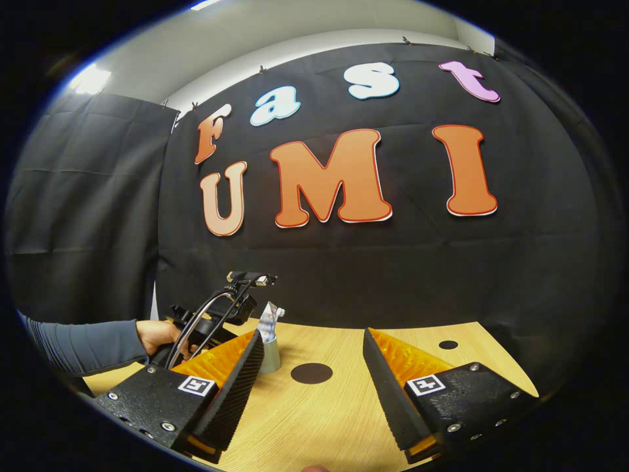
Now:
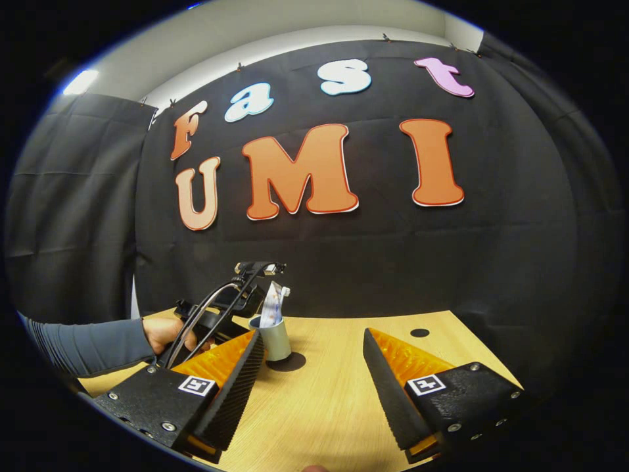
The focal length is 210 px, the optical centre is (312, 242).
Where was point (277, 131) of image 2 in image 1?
[306, 136]
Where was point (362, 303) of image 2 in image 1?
[391, 314]
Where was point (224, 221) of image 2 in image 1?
[250, 227]
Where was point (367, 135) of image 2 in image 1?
[398, 141]
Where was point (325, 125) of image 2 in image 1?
[356, 130]
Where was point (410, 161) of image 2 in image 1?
[443, 168]
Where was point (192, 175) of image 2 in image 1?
[217, 179]
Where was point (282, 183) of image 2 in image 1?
[312, 190]
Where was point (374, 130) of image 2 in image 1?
[406, 136]
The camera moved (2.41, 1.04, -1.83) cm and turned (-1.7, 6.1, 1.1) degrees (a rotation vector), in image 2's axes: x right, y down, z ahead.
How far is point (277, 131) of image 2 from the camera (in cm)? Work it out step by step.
Match in image 1: (306, 136)
Lens distortion: too large to triangulate
Depth by eye ≈ 59.2 cm
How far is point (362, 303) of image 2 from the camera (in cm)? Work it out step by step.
Match in image 1: (391, 314)
Lens distortion: too large to triangulate
Depth by eye ≈ 59.8 cm
